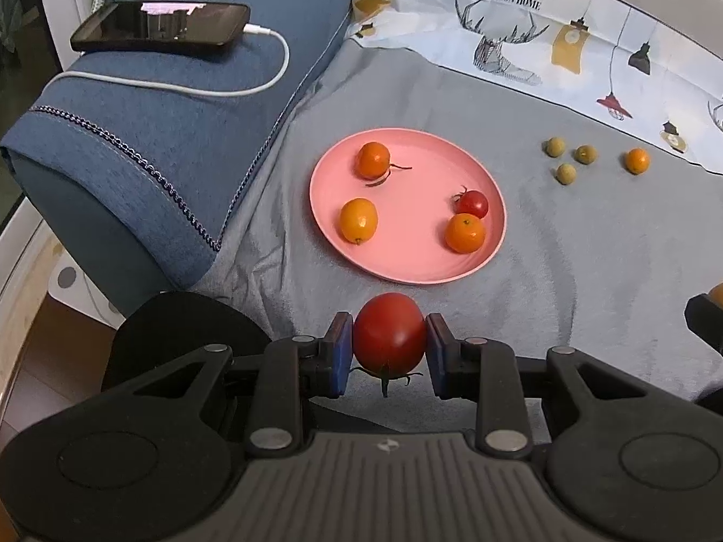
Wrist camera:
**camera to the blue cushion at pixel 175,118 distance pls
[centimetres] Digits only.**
24.7

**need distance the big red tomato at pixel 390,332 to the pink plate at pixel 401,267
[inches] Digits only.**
9.2

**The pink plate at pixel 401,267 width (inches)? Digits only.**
7.7

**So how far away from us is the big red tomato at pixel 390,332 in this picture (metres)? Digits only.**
0.129

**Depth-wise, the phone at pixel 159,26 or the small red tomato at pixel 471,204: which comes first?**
phone

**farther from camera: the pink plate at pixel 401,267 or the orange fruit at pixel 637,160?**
orange fruit

